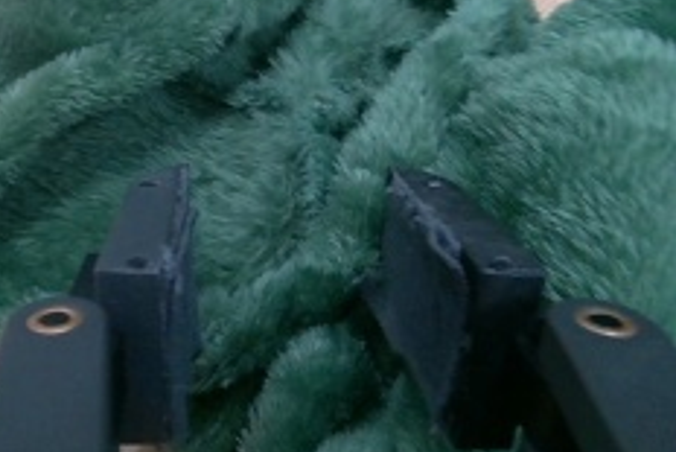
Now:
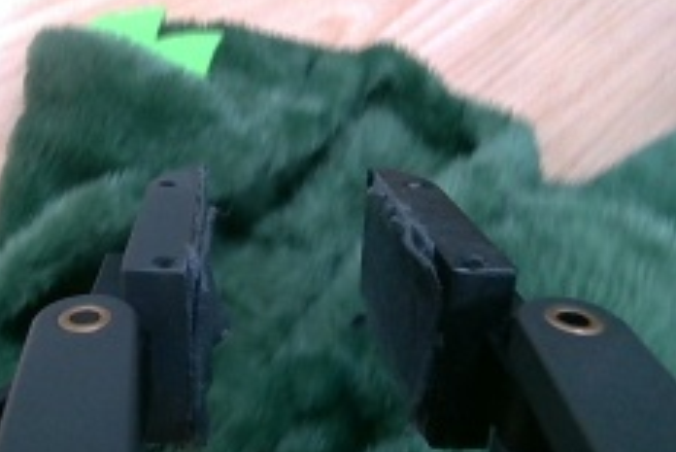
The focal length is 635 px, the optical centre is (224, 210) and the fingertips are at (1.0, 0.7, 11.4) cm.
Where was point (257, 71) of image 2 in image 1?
out of view
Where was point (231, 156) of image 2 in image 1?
[196, 18]
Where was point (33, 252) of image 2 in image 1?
out of view
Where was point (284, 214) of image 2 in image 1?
[259, 80]
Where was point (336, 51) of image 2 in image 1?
out of view
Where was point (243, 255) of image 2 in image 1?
[216, 127]
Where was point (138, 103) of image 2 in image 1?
out of view
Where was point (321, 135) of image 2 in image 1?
out of view
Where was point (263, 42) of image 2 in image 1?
out of view
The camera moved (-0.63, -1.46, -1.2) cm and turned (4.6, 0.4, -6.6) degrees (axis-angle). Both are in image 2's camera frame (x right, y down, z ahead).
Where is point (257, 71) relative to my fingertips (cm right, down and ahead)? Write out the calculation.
Match in image 1: out of view, so can't triangulate
Estimated depth ≈ 16.4 cm
Right of the camera = (x - centre x) * depth / focal length = (257 - 224) * 16.4 / 635 = 0.9 cm
Down from the camera = (y - centre y) * depth / focal length = (71 - 210) * 16.4 / 635 = -3.6 cm
From the fingertips = (right, down, depth) - fingertips = (0.9, -3.6, 16.4) - (1.0, 0.7, 11.4) = (-0.1, -4.3, 5.0) cm
Between the fingers? no
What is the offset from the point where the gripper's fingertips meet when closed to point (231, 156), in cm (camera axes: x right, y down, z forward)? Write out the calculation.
Match in image 1: (196, 18)
Lens distortion: small
Without the rotation = (196, 18) rotated by (-4.6, -0.4, 6.6) degrees = (211, 70)
Shift in y = 70 - 156 = -86 px
Pixels from centre = 70 - 210 = -140 px
Depth = (focal length * move down - pixels from centre * move ahead) / shift = (635 * (-1.46) - (-140) * (-1.2)) / (-86) = (-927.1 - 168) / (-86) = -1095.1 / (-86) = 12.7 cm
Right of the camera = (x - centre x) * depth / focal length = (231 - 224) * 12.7 / 635 = 0.1 cm
Down from the camera = (y - centre y) * depth / focal length = (156 - 210) * 12.7 / 635 = -1.1 cm
From the fingertips = (right, down, depth) - fingertips = (0.1, -1.1, 12.7) - (1.0, 0.7, 11.4) = (-0.9, -1.8, 1.3) cm
Between the fingers? no
